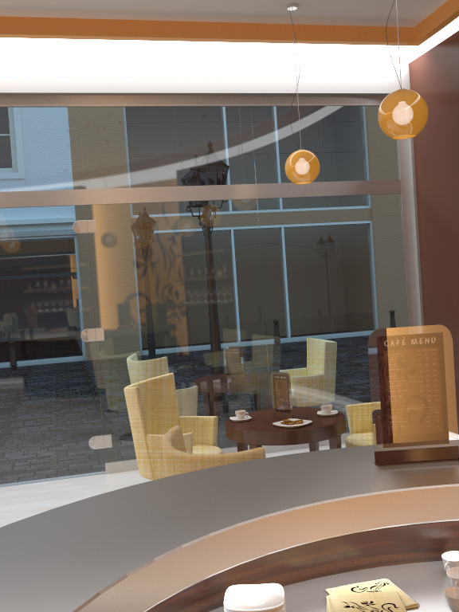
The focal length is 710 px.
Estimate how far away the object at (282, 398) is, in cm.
518.6
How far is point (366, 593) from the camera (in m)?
1.877
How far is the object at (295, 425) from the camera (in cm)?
490.6
